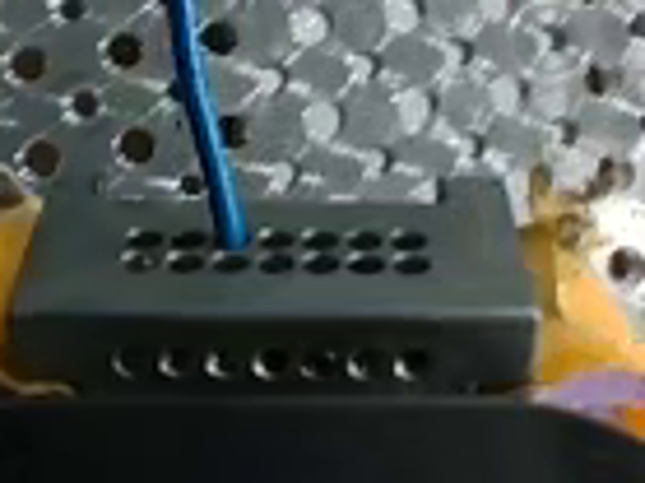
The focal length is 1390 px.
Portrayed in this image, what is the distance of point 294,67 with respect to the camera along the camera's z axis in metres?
0.29

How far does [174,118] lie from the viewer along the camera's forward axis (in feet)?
0.94

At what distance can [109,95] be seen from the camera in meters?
0.28

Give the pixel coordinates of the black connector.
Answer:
[262,276]

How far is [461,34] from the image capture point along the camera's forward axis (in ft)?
0.95

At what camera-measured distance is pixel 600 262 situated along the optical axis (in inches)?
11.67

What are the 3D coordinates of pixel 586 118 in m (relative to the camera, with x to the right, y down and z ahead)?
(0.056, -0.026, 0.295)

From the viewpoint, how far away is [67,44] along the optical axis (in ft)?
0.93

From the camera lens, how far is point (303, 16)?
11.31 inches

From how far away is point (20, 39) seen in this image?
28.1 cm
